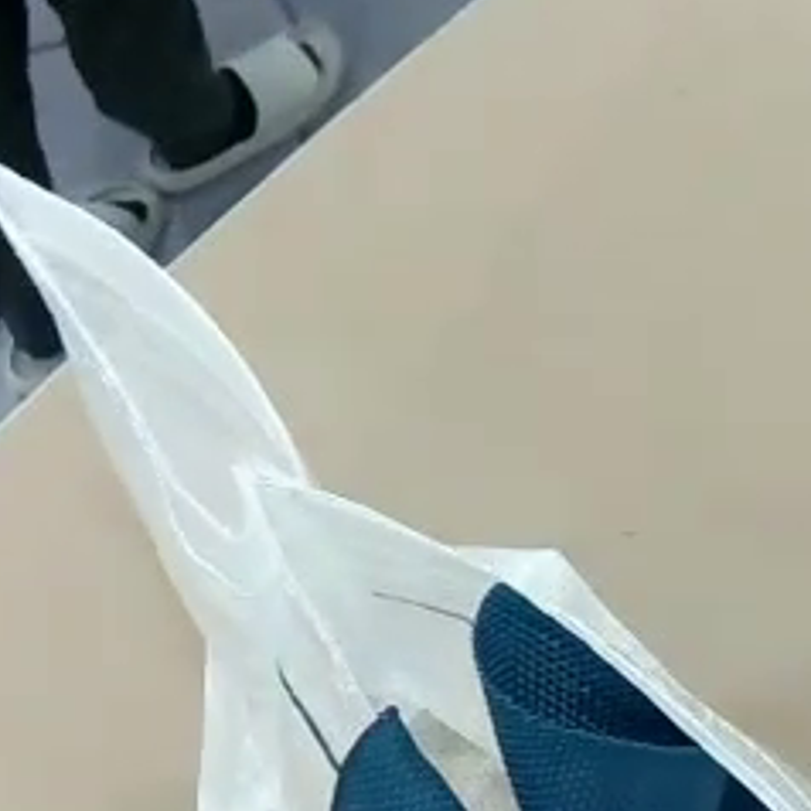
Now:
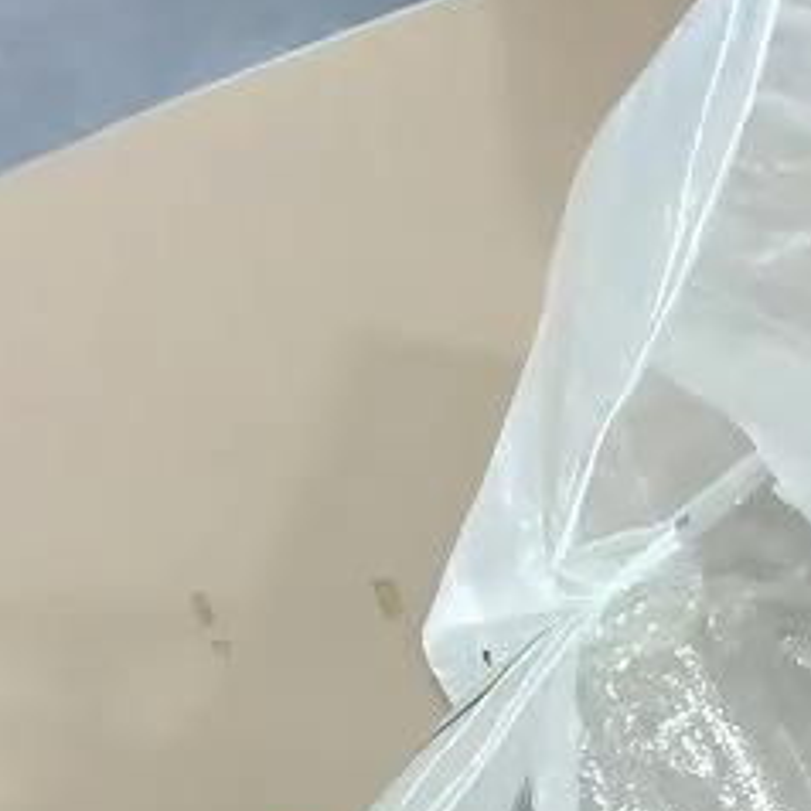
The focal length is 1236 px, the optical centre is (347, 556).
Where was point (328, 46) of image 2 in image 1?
out of view
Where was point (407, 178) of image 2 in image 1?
out of view
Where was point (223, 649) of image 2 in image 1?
out of view
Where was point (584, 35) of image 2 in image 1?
out of view
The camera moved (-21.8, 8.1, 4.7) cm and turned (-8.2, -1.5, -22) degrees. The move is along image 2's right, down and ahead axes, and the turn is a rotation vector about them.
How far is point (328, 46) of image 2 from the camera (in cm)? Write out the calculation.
Same point in image 1: out of view, so can't triangulate
Estimated depth: about 40.9 cm
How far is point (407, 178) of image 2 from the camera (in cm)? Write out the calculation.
Same point in image 1: out of view, so can't triangulate
Estimated depth: about 40.4 cm
